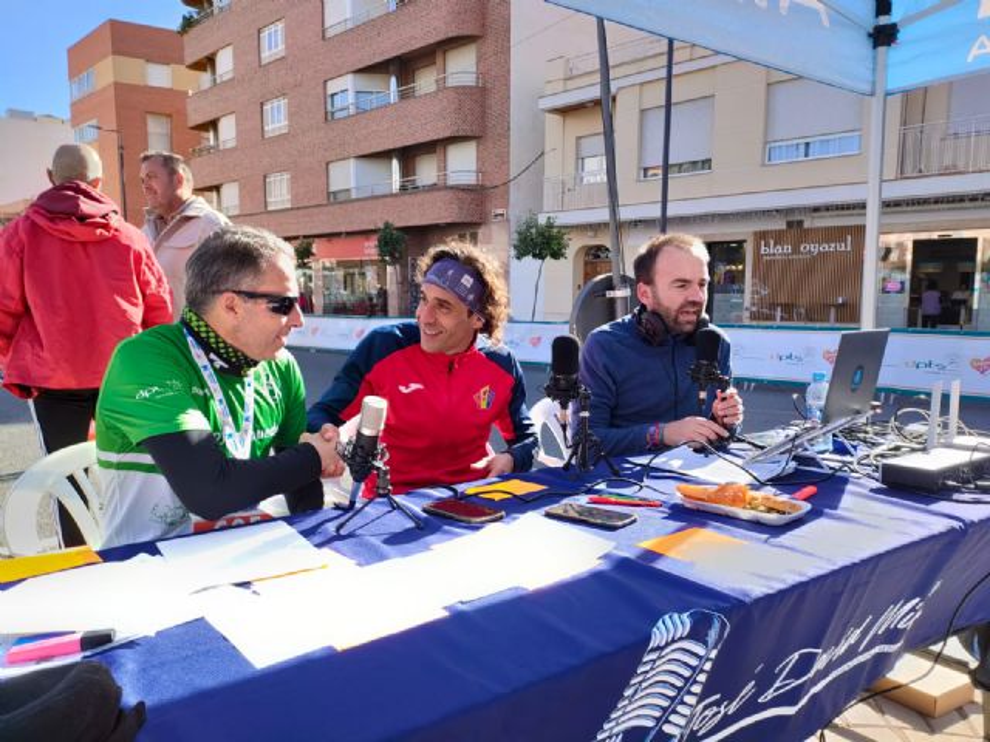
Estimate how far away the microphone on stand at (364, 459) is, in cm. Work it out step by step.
Edges: (363, 399), (358, 500)
Real span across the line of sight ≈ 25.8 cm
Apparent span = √((363 - 358)² + (500 - 399)²) = 101 px
Focal length ≈ 710 px
Depth = focal length × real span / apparent span = 710 × 25.8 / 101 = 181.4 cm
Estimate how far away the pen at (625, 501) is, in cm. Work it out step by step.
Edges: (587, 498), (662, 504)
Real span across the line of sight ≈ 21.2 cm
Apparent span = √((662 - 587)² + (504 - 498)²) = 75 px
Depth = focal length × real span / apparent span = 710 × 21.2 / 75 = 200.7 cm
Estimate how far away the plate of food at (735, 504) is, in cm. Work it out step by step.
Edges: (676, 487), (803, 516)
Real span across the line of sight ≈ 35.3 cm
Apparent span = √((803 - 676)² + (516 - 487)²) = 130 px
Depth = focal length × real span / apparent span = 710 × 35.3 / 130 = 192.8 cm
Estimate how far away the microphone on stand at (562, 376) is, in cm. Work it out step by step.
Edges: (562, 334), (562, 418)
Real span across the line of sight ≈ 26.9 cm
Apparent span = 418 - 334 = 84 px
Depth = focal length × real span / apparent span = 710 × 26.9 / 84 = 227.4 cm
